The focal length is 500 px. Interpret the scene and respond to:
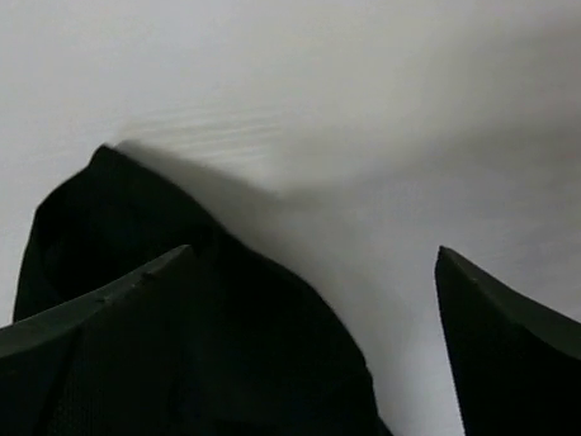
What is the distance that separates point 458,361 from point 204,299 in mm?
130

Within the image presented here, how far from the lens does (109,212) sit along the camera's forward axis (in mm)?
229

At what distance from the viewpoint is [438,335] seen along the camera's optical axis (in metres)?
0.225

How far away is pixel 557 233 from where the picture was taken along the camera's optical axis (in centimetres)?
21.2

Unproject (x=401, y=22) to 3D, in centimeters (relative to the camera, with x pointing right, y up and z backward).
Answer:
(4.9, 8.7, -21.3)

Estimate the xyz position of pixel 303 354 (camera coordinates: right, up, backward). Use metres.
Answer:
(0.006, -0.061, -0.226)

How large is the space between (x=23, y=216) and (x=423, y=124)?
0.630ft

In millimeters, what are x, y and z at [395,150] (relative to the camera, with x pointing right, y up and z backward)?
(47, 30, -219)

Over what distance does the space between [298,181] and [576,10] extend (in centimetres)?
14.3

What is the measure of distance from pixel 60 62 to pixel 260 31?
0.312ft

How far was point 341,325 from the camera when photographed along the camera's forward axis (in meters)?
0.228

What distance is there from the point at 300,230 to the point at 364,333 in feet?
0.185

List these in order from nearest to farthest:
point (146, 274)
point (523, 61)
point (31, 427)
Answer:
1. point (31, 427)
2. point (146, 274)
3. point (523, 61)

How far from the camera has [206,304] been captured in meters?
0.226

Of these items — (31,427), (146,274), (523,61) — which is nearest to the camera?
(31,427)

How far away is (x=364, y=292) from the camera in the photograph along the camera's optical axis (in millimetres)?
227

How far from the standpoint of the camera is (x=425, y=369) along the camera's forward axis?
227 millimetres

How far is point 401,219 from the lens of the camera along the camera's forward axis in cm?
22.2

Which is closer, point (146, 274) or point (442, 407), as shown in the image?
point (146, 274)

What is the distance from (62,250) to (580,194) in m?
0.231

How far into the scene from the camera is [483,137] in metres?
0.212

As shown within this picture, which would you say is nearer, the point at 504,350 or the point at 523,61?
the point at 504,350

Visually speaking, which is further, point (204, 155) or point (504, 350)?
point (204, 155)
